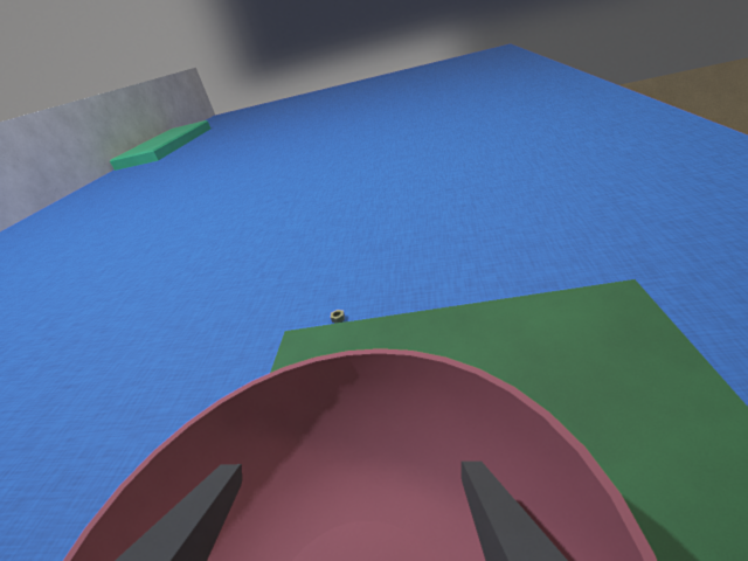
the nut lateral offset from jaws = left by 0.020m
wrist image vertical delta from the gripper's centerline to the spot at (x=360, y=381) = up by 0.016m
the nut depth estimate = 0.307m
